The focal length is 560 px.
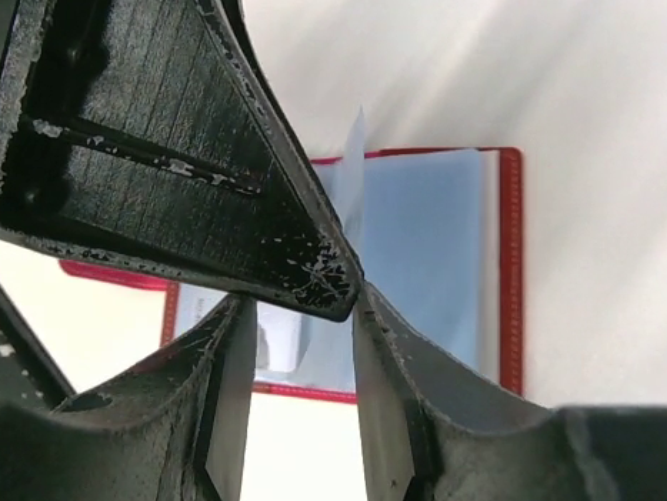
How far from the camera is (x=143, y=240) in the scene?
0.400 ft

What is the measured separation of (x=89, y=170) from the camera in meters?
0.116

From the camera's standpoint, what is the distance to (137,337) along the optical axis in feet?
0.889

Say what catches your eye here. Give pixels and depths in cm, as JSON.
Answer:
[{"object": "holder", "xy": [433, 243], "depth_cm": 22.1}, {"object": "pale card", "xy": [283, 340], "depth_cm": 23.7}]

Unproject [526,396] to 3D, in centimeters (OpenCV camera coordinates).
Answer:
(6.9, 5.2, 20.6)

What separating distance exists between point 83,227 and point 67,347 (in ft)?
0.640

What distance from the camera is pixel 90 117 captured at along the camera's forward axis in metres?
0.113

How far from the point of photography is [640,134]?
211 millimetres

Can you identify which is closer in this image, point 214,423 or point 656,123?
point 214,423

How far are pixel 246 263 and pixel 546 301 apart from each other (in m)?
0.130

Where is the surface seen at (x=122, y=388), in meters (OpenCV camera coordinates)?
(-0.030, 0.020, 0.080)

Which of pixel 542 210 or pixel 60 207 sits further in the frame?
pixel 542 210

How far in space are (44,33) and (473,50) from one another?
18.9cm

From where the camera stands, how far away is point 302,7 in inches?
11.03

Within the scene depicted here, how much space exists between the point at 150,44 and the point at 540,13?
18.6 centimetres

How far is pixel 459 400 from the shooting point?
0.077 meters

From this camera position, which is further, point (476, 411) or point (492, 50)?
point (492, 50)

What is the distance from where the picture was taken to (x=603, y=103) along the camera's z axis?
218 mm
